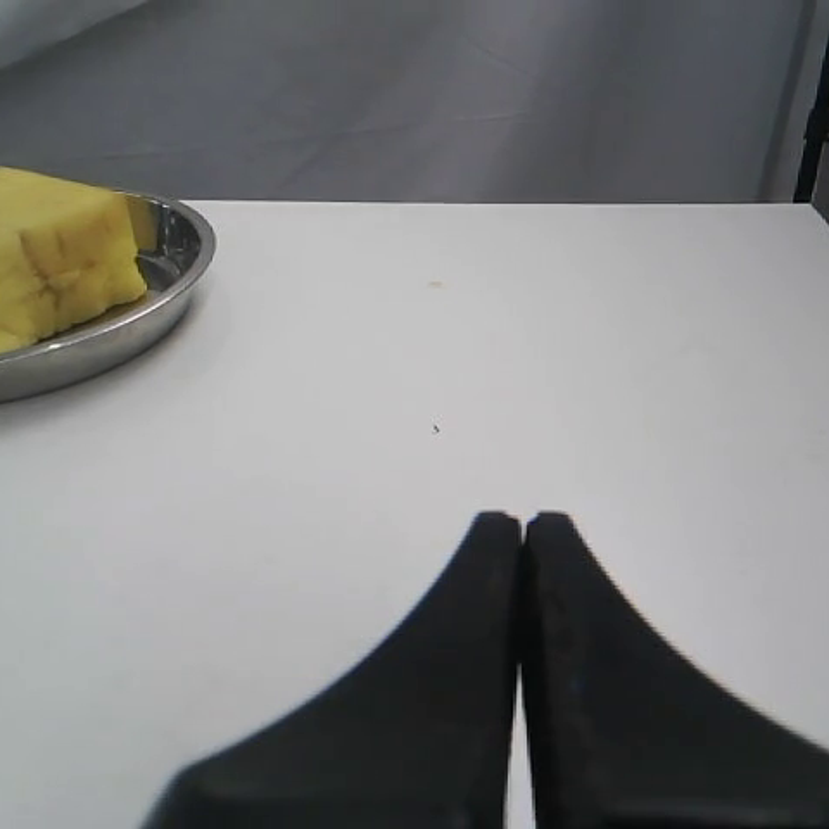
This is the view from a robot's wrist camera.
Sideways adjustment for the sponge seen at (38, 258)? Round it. left 24 cm
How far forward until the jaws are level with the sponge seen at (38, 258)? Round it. 35 cm
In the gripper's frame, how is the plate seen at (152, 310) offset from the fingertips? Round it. left 19 cm, then down 5 cm, then forward 33 cm
